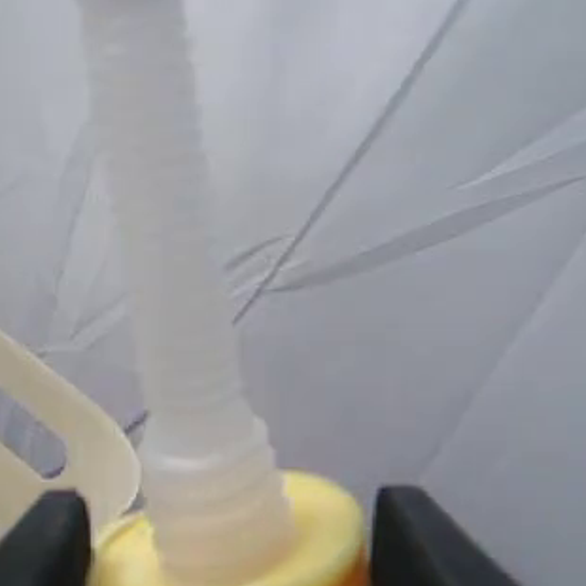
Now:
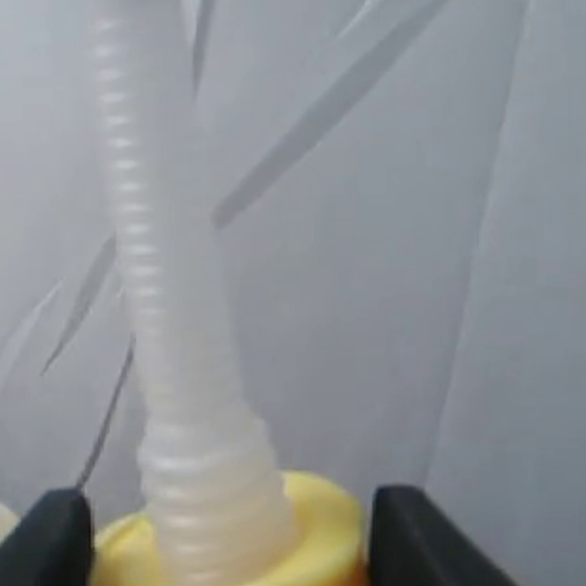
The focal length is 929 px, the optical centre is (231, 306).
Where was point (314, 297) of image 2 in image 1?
[367, 362]
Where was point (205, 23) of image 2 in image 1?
[365, 139]
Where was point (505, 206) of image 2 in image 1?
[531, 352]
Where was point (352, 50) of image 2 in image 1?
[464, 201]
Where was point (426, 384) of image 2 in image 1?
[425, 455]
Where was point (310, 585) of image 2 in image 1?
moved
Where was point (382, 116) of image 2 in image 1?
[468, 255]
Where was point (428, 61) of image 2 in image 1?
[515, 230]
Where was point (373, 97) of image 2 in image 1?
[466, 239]
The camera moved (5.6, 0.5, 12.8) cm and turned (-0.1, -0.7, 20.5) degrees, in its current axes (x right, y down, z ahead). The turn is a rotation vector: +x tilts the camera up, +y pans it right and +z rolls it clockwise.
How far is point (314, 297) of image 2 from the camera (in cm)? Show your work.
Same point in image 1: (367, 362)
Lens distortion: small
Without the rotation = (367, 362) rotated by (0.1, 0.7, -20.5) degrees = (389, 307)
Shift in x = 389 - 314 = 75 px
Pixels from centre = 389 - 231 = 158 px
Depth = (focal length * move right - pixels from centre * move ahead) / shift = (929 * 5.6 - 158 * 12.8) / 75 = (5202.4 - 2022.4) / 75 = 3180 / 75 = 42.4 cm
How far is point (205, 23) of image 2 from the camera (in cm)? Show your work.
Same point in image 1: (365, 139)
Lens distortion: small
Without the rotation = (365, 139) rotated by (0.1, 0.7, -20.5) degrees = (309, 99)
Shift in x = 309 - 205 = 104 px
Pixels from centre = 309 - 231 = 78 px
Depth = (focal length * move right - pixels from centre * move ahead) / shift = (929 * 5.6 - 78 * 12.8) / 104 = (5202.4 - 998.4) / 104 = 4204 / 104 = 40.4 cm
